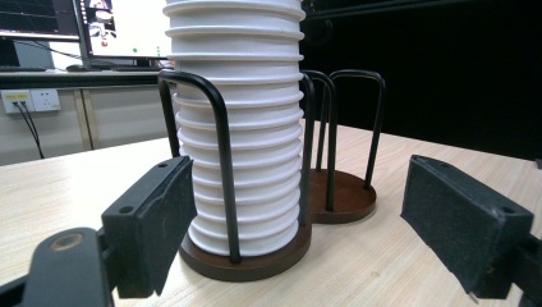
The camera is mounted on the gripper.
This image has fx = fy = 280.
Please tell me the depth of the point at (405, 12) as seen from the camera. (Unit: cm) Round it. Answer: approximately 73 cm
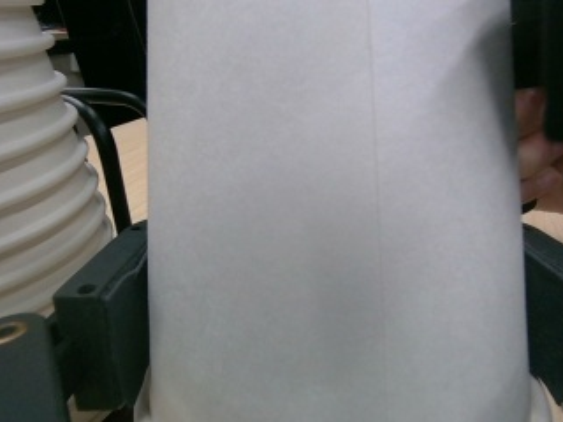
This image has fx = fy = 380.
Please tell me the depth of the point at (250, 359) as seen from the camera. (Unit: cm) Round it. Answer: approximately 6 cm
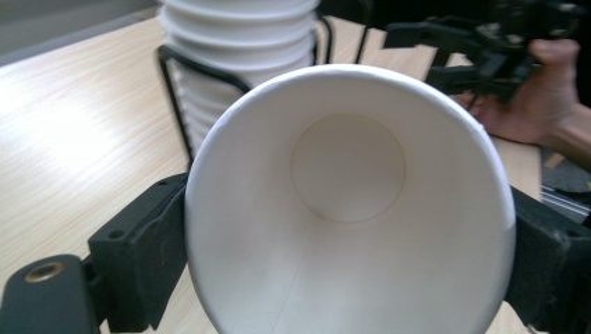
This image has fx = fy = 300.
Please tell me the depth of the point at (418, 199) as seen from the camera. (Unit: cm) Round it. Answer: approximately 10 cm
